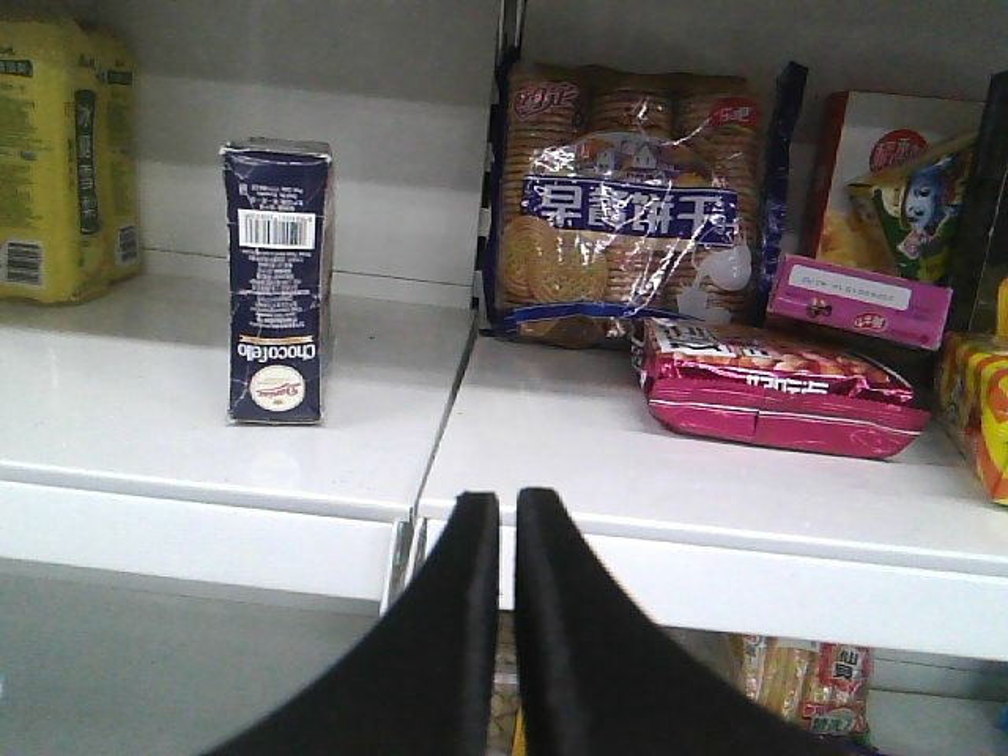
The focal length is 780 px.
The real-world distance between the pink snack packet at (747, 385) and the pink box at (890, 307) is approximately 4.3 in.
The breadth of the pink box at (890, 307) is about 1.3 in.
